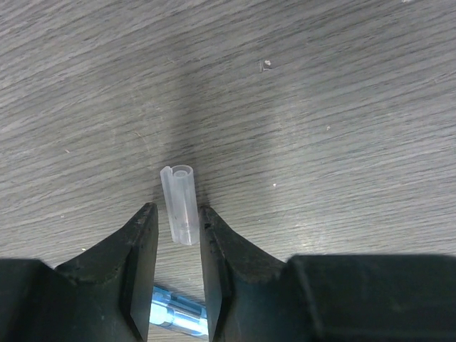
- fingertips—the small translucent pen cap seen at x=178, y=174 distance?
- 2.0 cm
